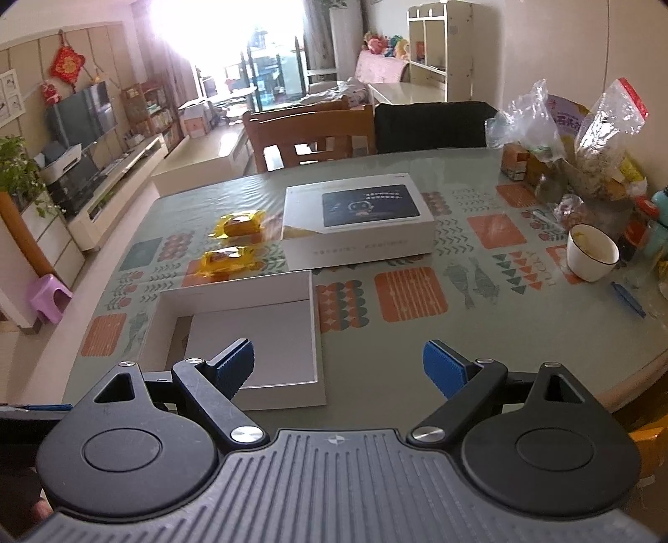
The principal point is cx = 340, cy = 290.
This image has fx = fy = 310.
What translation vector, in metres, points from the camera to the white cup? Axes: x right, y down, z forward.
(0.431, -0.013, 0.390)
